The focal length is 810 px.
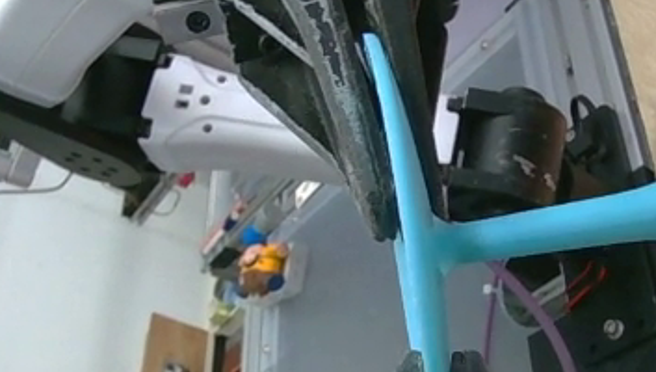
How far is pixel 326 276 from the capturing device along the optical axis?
2.952ft

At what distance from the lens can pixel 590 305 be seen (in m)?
0.54

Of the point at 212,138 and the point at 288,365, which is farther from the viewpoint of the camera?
the point at 288,365

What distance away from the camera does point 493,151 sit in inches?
18.81

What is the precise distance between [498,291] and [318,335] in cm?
28.1

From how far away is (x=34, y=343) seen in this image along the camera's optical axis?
2752 millimetres

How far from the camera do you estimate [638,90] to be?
597 mm

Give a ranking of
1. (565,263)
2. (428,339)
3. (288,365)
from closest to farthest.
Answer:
(428,339) < (565,263) < (288,365)

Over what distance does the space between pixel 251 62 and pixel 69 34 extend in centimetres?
24.3

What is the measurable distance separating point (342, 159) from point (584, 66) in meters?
0.54

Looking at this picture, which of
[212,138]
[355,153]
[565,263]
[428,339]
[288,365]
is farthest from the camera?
[288,365]

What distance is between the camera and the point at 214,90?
51.8 cm

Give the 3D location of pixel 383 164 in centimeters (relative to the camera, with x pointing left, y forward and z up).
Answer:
(-1.1, 15.4, 0.4)

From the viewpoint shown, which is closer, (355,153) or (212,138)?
(355,153)

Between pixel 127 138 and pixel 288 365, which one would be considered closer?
pixel 127 138

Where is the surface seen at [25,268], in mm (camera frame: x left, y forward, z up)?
(1006, 2876, -287)

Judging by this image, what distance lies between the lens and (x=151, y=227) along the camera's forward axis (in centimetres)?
327.6

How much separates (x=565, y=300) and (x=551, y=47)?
25.4 centimetres

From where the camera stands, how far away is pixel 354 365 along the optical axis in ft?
2.55

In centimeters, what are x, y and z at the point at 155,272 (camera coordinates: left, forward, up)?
(64.3, 317.3, -33.4)

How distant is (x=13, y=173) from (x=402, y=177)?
1125 millimetres

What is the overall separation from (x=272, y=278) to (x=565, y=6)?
43.2 centimetres

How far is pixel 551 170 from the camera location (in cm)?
48.2
